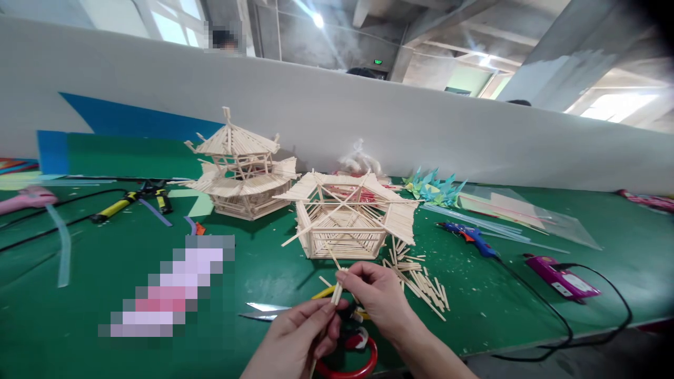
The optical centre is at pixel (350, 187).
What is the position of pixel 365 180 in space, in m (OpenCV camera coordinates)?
(0.040, -0.025, 0.431)

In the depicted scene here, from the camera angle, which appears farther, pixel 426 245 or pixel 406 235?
pixel 426 245

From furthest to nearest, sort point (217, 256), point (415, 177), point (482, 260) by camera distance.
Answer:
1. point (415, 177)
2. point (482, 260)
3. point (217, 256)

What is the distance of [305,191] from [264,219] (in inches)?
6.06

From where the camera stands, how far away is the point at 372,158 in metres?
0.600

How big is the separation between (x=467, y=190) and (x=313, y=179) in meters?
0.707

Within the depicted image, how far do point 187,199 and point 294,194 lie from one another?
322mm

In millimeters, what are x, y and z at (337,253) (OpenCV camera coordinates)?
(-26, 184, 350)

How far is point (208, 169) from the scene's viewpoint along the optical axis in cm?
41.0

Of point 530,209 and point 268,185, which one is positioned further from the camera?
point 530,209

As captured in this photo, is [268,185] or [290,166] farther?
[290,166]

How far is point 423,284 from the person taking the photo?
0.317m

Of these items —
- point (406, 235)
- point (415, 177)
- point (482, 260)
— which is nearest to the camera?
point (406, 235)

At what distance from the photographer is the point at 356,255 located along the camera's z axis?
35.1cm

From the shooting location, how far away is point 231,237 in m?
0.350

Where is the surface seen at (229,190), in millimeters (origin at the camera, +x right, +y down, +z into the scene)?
(-244, 8, 337)

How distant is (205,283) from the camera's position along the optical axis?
300 mm

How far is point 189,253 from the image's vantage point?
28.0 cm

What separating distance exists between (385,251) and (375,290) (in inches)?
8.06

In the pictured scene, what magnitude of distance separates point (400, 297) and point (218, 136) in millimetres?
440

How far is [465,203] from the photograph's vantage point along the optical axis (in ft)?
2.080

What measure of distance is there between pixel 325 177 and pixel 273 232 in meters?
0.210

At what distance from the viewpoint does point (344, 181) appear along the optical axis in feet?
1.417
